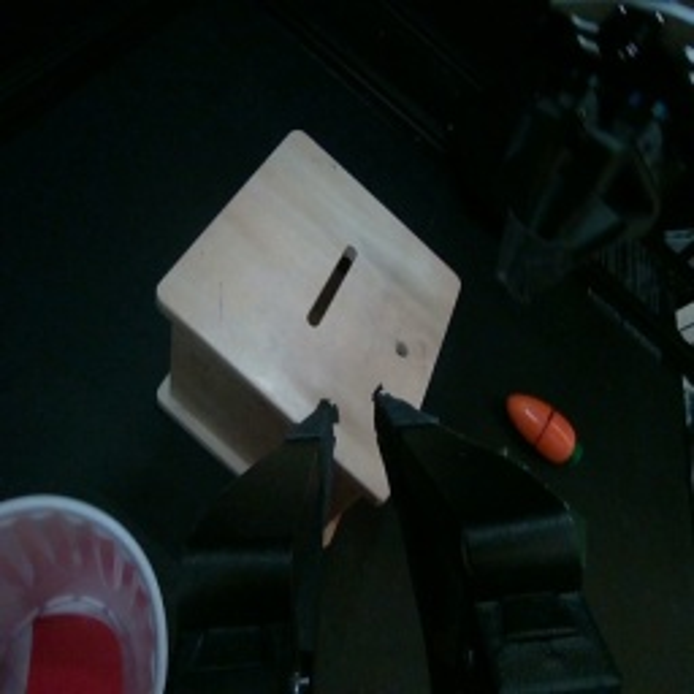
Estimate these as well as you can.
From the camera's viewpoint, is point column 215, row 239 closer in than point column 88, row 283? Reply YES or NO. YES
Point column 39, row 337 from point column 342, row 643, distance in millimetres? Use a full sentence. The straight-line distance between point column 39, row 337 and point column 342, row 643 is 276mm.
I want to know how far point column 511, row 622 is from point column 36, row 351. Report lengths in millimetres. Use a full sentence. The real-world distance between point column 511, row 622 and point column 36, row 351 is approximately 342mm.
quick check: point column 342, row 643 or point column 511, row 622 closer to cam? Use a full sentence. Of point column 342, row 643 and point column 511, row 622, nearest the camera position is point column 511, row 622.
